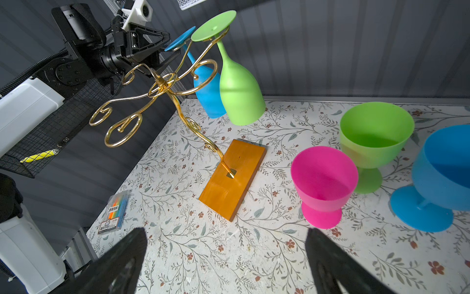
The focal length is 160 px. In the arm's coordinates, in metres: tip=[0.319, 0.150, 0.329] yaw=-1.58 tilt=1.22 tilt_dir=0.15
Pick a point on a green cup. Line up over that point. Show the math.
Green cup: pixel (377, 126)
Going straight down, the gripper lands at: (291, 278)
Gap right in the picture ≈ 0.203 m
Gap up in the picture ≈ 0.178 m
Picture right, in the arm's axes = (cos(yaw), sin(yaw)) = (cos(-1.58), sin(-1.58)) = (-0.009, -1.000)
Picture up, in the arm's axes = (-sin(yaw), cos(yaw)) = (1.000, -0.009)
Move = gap right × picture right + gap up × picture up = 0.203 × (-0.009, -1.000) + 0.178 × (1.000, -0.009) = (0.176, -0.205) m
Goal = tip + move = (0.319, 0.150) + (0.176, -0.205) = (0.495, -0.055) m
Distance to move = √(0.176² + (-0.205)²) = 0.270 m
Already lined up (within 0.02 m)? 0.270 ≥ 0.02, so no
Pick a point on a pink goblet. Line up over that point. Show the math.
Pink goblet: pixel (323, 170)
Going straight down, the gripper lands at: (291, 278)
Gap right in the picture ≈ 0.102 m
Gap up in the picture ≈ 0.129 m
Picture right, in the arm's axes = (cos(yaw), sin(yaw)) = (cos(-1.58), sin(-1.58)) = (-0.009, -1.000)
Picture up, in the arm's axes = (-sin(yaw), cos(yaw)) = (1.000, -0.009)
Move = gap right × picture right + gap up × picture up = 0.102 × (-0.009, -1.000) + 0.129 × (1.000, -0.009) = (0.128, -0.103) m
Goal = tip + move = (0.319, 0.150) + (0.128, -0.103) = (0.447, 0.047) m
Distance to move = √(0.128² + (-0.103)²) = 0.164 m
Already lined up (within 0.02 m)? 0.164 ≥ 0.02, so no
